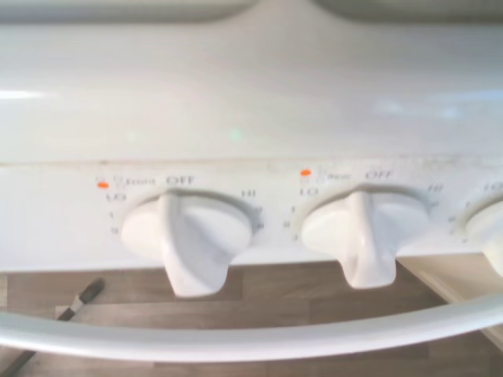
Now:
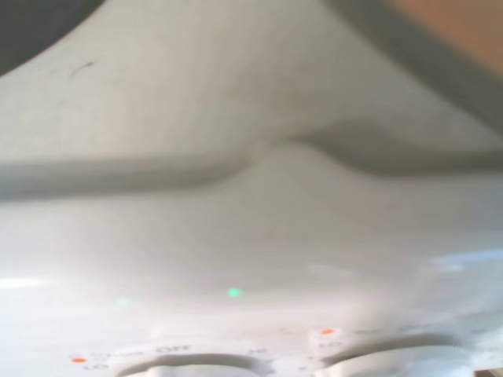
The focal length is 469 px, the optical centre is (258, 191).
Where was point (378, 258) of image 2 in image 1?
[345, 90]
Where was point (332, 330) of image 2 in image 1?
[310, 171]
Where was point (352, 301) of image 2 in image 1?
[324, 133]
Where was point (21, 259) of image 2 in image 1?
[63, 71]
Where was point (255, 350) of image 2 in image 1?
[246, 192]
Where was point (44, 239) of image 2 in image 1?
[80, 57]
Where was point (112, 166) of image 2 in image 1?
[133, 13]
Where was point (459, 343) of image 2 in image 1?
[416, 195]
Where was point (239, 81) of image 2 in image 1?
out of view
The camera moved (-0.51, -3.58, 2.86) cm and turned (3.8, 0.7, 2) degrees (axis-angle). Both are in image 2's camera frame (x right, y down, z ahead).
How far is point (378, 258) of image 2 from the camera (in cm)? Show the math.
Same point in image 1: (345, 90)
Lens distortion: small
Corrected for the turn = (345, 90) rotated by (-3.8, -0.7, -2) degrees = (335, 119)
Shift in y = 119 − 258 = -139 px
Pixels from centre = 119 − 191 = -72 px
Depth = (focal length × move down − pixels from centre × move ahead) ÷ shift = (469 × (-3.58) − (-72) × 2.86) ÷ (-139) = (-1679.02 − (-205.92)) ÷ (-139) = -1473.1 ÷ (-139) = 10.6 cm
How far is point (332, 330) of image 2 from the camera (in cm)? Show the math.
Same point in image 1: (310, 171)
Lens distortion: small
Corrected for the turn = (310, 171) rotated by (-3.8, -0.7, -2) degrees = (304, 200)
Shift in y = 200 − 330 = -130 px
Pixels from centre = 200 − 191 = 9 px
Depth = (focal length × move down − pixels from centre × move ahead) ÷ shift = (469 × (-3.58) − 9 × 2.86) ÷ (-130) = (-1679.02 − 25.74) ÷ (-130) = -1704.76 ÷ (-130) = 13.1 cm
